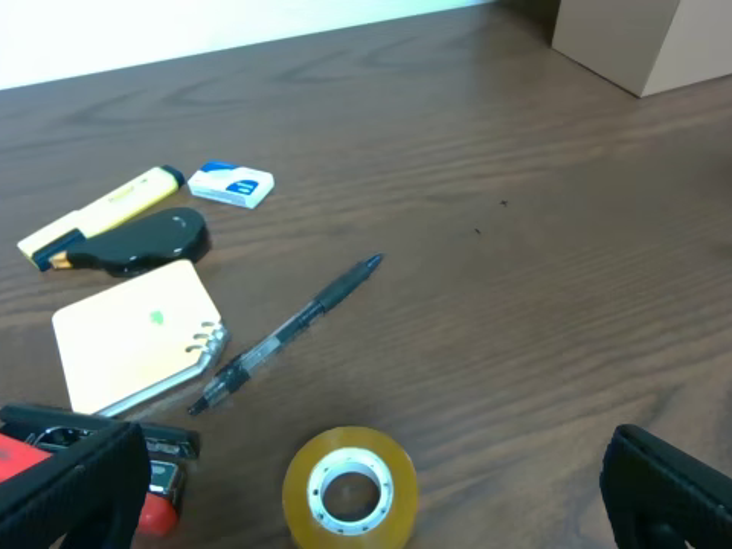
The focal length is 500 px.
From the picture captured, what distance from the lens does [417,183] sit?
0.375 meters

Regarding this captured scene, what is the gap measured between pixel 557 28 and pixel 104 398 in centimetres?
54.5

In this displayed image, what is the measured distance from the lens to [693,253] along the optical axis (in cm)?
31.6

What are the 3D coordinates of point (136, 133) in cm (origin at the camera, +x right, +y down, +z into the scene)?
(-20.3, -12.5, 43.8)

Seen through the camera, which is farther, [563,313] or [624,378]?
[563,313]

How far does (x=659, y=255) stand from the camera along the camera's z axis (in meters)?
0.316

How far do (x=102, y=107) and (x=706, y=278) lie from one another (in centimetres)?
51.9

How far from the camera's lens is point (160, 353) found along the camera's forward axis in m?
0.257

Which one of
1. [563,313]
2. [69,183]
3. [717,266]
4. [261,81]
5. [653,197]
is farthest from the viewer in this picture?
[261,81]

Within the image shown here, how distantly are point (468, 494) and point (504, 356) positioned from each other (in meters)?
0.078

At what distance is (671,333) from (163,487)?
270 mm

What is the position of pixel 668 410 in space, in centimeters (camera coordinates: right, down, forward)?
(14.9, 6.7, 24.1)

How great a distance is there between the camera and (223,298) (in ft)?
0.983

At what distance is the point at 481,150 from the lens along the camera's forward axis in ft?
1.328

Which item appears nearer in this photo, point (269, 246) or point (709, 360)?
point (709, 360)

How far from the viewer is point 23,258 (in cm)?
32.9

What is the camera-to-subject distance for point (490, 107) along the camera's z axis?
455mm
